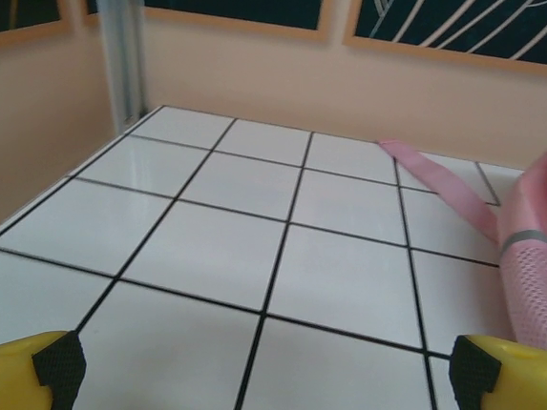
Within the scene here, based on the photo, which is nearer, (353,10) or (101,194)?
(101,194)

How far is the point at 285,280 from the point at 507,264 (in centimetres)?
13.9

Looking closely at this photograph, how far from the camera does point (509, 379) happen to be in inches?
2.97

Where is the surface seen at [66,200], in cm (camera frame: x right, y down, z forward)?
(-17.2, -0.4, 30.7)

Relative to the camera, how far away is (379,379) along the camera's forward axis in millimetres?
205

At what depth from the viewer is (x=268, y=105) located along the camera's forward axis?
493mm

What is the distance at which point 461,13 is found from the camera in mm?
413

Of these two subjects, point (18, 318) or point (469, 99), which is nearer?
point (18, 318)

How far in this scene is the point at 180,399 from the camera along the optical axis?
7.20 inches

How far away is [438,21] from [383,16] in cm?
5.9

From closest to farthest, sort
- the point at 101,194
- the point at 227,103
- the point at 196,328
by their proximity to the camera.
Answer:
1. the point at 196,328
2. the point at 101,194
3. the point at 227,103

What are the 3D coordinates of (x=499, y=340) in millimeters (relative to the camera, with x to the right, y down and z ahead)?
(51, 31, 86)

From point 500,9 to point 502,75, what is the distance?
6.9cm

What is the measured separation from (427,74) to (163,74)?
327mm

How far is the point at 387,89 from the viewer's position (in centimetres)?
46.1

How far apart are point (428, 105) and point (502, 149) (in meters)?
0.108

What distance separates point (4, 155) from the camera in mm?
310

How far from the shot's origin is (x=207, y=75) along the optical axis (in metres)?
0.488

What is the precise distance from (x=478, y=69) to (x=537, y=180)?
0.680ft

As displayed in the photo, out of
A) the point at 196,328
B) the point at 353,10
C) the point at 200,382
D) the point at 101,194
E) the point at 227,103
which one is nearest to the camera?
the point at 200,382

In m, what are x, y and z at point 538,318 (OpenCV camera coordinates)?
(0.138, 0.059, 0.197)

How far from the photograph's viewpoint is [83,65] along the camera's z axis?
41.1cm

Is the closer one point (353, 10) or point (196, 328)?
point (196, 328)
